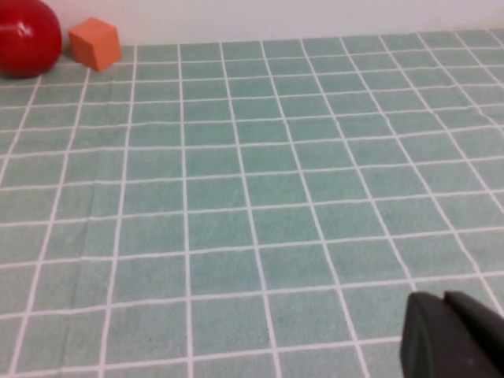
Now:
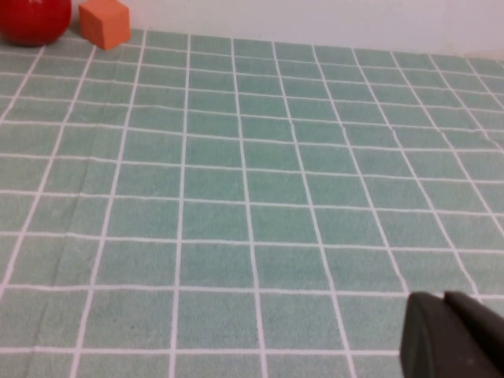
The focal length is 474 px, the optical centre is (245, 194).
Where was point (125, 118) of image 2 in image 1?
[125, 138]
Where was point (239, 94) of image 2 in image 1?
[233, 99]
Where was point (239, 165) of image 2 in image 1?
[238, 172]
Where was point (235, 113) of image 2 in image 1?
[230, 120]
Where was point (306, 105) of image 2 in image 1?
[299, 103]
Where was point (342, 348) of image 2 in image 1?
[351, 339]
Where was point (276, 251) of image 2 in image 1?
[280, 252]
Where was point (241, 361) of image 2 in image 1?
[255, 361]
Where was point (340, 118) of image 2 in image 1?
[333, 111]
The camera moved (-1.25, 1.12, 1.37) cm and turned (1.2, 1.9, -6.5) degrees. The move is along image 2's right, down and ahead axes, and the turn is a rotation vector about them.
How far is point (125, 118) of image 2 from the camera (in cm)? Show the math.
Same point in image 1: (125, 138)
Lens distortion: small
Corrected for the turn = (125, 138) rotated by (-1.2, -1.9, 6.5) degrees = (115, 133)
Disparity in y = 133 − 118 = 15 px
Pixels from centre = 133 − 194 = -61 px
Depth = (focal length × move down − pixels from centre × move ahead) / disparity = (474 × 1.12 − (-61) × 1.37) / 15 = (530.88 − (-83.57)) / 15 = 614.45 / 15 = 41.0 cm
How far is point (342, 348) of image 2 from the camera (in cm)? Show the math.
Same point in image 1: (351, 339)
Lens distortion: small
Corrected for the turn = (351, 339) rotated by (-1.2, -1.9, 6.5) degrees = (318, 359)
Disparity in x = 318 − 342 = -24 px
Pixels from centre = 318 − 245 = 73 px
Depth = (focal length × move right − pixels from centre × move ahead) / disparity = (474 × (-1.25) − 73 × 1.37) / (-24) = (-592.5 − 100.01) / (-24) = -692.51 / (-24) = 28.9 cm
